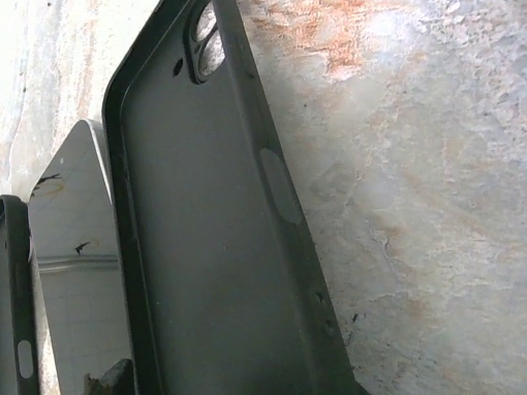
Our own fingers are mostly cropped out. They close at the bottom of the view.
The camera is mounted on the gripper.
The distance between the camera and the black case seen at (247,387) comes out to 4 in.
